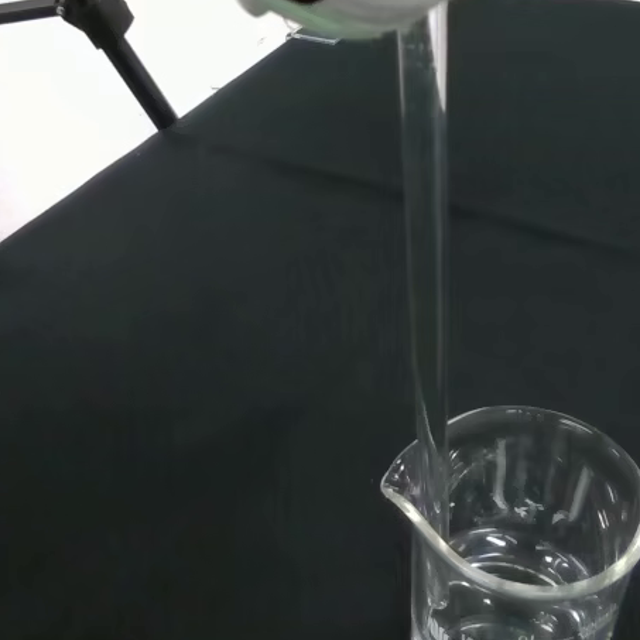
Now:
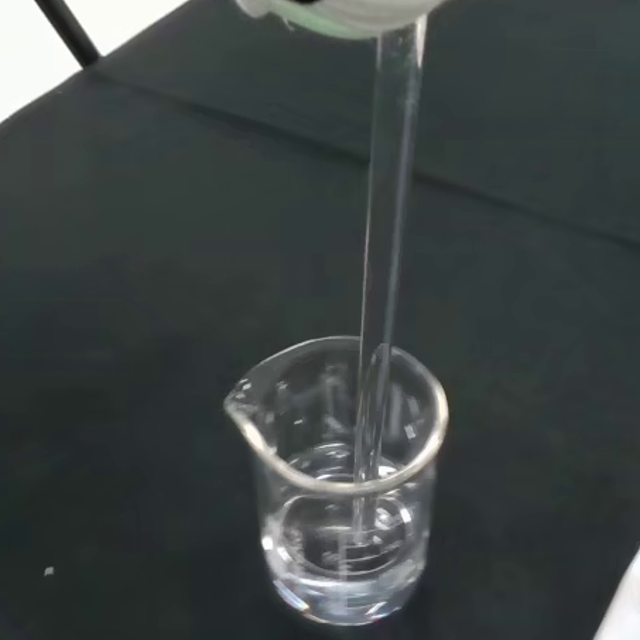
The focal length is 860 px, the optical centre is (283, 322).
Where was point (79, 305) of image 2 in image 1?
[174, 374]
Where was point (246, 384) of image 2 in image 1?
[401, 465]
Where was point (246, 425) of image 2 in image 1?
[407, 510]
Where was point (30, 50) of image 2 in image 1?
[78, 121]
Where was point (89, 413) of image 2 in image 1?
[193, 492]
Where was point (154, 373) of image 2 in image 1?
[260, 448]
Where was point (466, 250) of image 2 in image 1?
[590, 309]
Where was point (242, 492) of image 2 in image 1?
[372, 584]
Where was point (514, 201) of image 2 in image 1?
[636, 255]
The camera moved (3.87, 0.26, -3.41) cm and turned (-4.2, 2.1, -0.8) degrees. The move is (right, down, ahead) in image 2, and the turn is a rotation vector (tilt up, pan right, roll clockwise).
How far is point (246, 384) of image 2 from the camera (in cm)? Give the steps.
In image 1: (401, 465)
Lens distortion: small
Corrected for the turn = (401, 465) rotated by (4.2, -2.1, 0.8) degrees = (367, 402)
Disparity in x = 367 - 246 = 121 px
Pixels from centre = 367 - 283 = 84 px
Depth = (focal length * move right - pixels from centre * move ahead) / disparity = (860 * 3.87 - 84 * (-3.41)) / 121 = (3328.2 - (-286.44)) / 121 = 3614.64 / 121 = 29.9 cm
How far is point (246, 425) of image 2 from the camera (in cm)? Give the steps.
In image 1: (407, 510)
Lens distortion: small
Corrected for the turn = (407, 510) rotated by (4.2, -2.1, 0.8) degrees = (371, 446)
Disparity in x = 371 - 246 = 125 px
Pixels from centre = 371 - 283 = 88 px
Depth = (focal length * move right - pixels from centre * move ahead) / disparity = (860 * 3.87 - 88 * (-3.41)) / 125 = (3328.2 - (-300.08)) / 125 = 3628.28 / 125 = 29.0 cm
